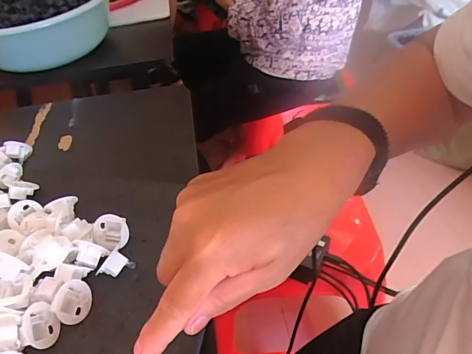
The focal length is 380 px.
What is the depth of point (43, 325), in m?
0.280
